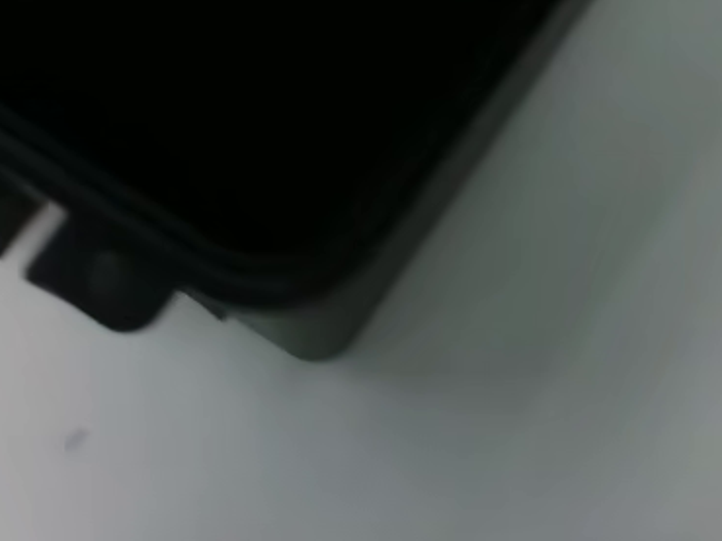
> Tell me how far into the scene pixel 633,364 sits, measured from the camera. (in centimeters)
About 25.7 centimeters from the camera.
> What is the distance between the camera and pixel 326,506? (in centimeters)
It's roughly 25.2 centimeters from the lens.
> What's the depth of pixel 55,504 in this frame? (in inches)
I'd estimate 10.0 inches.
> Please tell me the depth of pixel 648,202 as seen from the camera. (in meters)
Somewhere near 0.263 meters.
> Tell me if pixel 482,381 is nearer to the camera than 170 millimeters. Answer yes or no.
No.
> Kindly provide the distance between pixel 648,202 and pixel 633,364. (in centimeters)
3.5 centimeters
